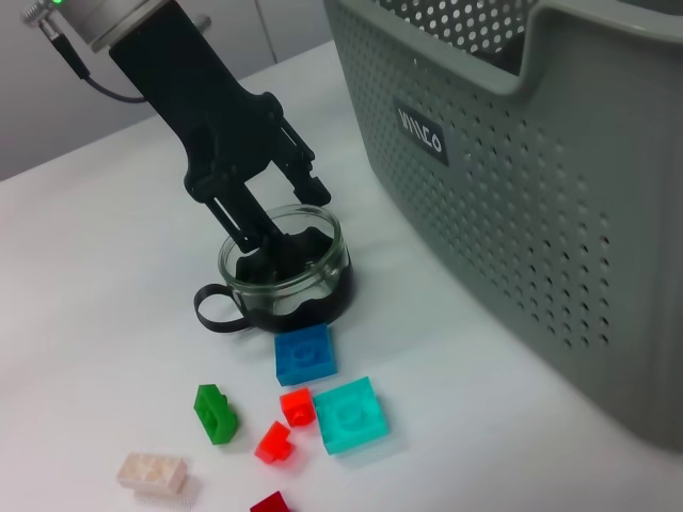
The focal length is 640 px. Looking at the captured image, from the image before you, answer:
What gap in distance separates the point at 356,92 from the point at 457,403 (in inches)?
8.26

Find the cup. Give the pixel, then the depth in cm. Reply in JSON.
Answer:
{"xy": [287, 284], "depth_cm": 35.9}

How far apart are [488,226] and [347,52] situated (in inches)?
6.24

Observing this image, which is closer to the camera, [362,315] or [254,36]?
[362,315]

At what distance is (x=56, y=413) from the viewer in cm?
39.0

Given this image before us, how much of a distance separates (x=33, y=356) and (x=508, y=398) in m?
0.312

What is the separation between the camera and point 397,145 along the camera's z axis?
0.374 meters

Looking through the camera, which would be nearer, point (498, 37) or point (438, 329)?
point (438, 329)

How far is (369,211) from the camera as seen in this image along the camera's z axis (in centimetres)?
45.8

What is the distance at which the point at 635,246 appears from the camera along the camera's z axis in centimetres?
21.2

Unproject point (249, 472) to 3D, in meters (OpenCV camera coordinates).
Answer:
(-0.050, 0.106, 0.325)

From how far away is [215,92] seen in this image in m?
0.337

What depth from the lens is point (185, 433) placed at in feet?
1.160

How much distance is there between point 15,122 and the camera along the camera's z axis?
751 millimetres

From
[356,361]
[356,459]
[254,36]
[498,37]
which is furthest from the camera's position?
[254,36]

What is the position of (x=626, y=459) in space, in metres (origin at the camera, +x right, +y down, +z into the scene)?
(0.120, 0.086, 0.280)

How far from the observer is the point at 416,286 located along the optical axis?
39.1 centimetres

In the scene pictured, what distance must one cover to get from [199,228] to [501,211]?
28.1 centimetres
